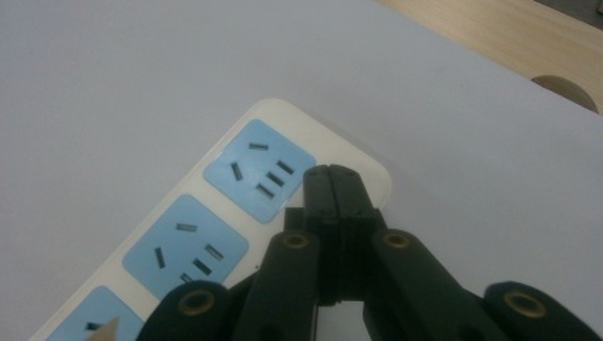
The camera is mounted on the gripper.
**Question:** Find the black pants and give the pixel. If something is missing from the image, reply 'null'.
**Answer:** null

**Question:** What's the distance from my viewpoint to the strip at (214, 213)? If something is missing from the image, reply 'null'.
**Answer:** 4.7 in

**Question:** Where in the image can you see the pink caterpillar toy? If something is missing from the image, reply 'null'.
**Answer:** null

